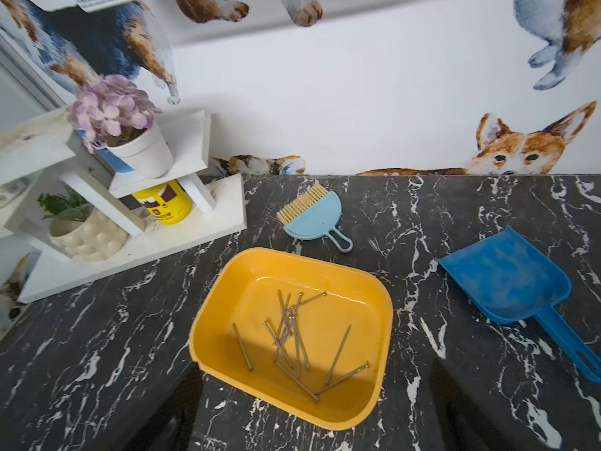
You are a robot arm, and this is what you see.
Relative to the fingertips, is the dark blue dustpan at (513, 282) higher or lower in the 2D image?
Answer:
higher
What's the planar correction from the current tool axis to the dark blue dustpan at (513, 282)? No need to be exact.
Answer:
11 inches to the right; 5 inches down
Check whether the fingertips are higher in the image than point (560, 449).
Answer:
yes
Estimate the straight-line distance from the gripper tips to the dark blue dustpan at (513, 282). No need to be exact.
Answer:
14 inches
